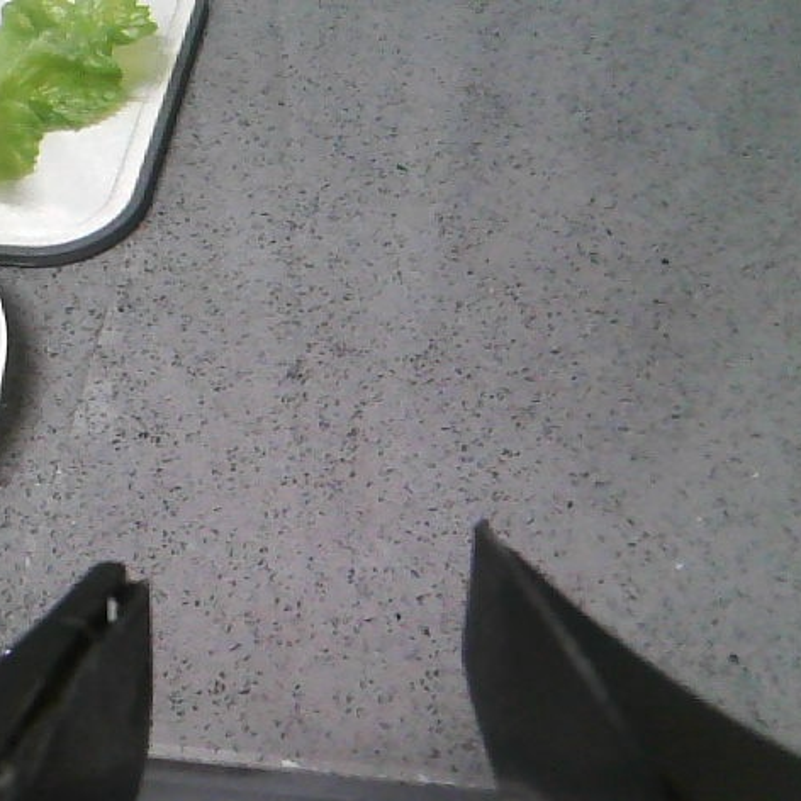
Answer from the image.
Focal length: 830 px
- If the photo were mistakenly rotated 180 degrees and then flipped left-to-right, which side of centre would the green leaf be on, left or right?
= left
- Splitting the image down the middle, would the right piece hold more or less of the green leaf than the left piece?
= less
